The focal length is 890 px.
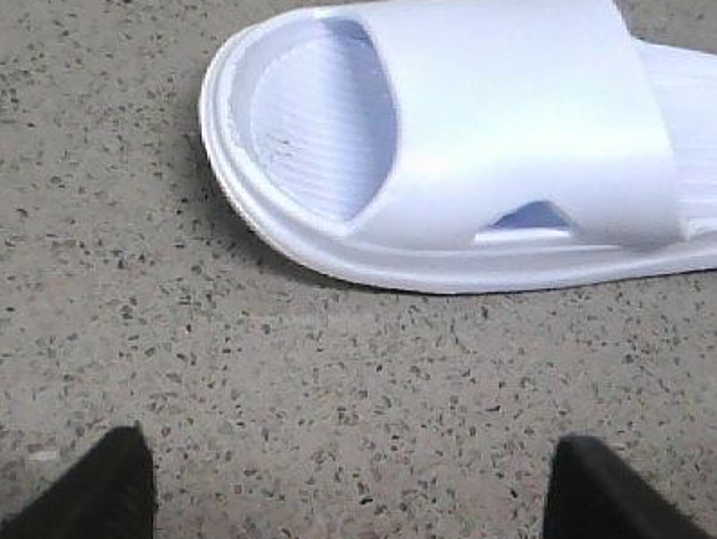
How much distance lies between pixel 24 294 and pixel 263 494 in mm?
78

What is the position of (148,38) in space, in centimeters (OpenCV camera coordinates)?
(-6.6, -7.2, 27.8)

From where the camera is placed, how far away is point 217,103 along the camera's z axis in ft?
0.763

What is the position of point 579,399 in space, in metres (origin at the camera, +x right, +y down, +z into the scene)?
(0.066, 0.038, 0.266)

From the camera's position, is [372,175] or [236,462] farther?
[372,175]

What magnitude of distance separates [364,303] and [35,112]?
10.8 centimetres

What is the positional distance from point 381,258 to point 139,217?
0.068 metres

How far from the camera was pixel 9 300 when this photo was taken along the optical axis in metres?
0.223

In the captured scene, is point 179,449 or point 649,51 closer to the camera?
point 179,449

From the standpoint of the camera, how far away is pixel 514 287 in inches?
10.51

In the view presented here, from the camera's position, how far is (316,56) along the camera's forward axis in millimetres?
265

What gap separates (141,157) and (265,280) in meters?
0.051

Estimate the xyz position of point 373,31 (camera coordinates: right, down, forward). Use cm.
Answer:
(0.4, -6.8, 25.3)

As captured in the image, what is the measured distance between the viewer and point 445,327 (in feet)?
0.860

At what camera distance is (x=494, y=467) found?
0.246 metres

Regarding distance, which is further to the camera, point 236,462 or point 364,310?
point 364,310

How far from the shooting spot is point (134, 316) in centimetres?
23.2

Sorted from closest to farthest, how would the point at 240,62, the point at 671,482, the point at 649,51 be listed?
the point at 240,62 < the point at 671,482 < the point at 649,51

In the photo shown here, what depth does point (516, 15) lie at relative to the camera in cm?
26.2

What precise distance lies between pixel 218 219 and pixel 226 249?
0.033 feet

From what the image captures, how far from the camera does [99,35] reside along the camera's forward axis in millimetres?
272

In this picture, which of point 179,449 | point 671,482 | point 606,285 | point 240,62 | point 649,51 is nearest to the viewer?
point 179,449
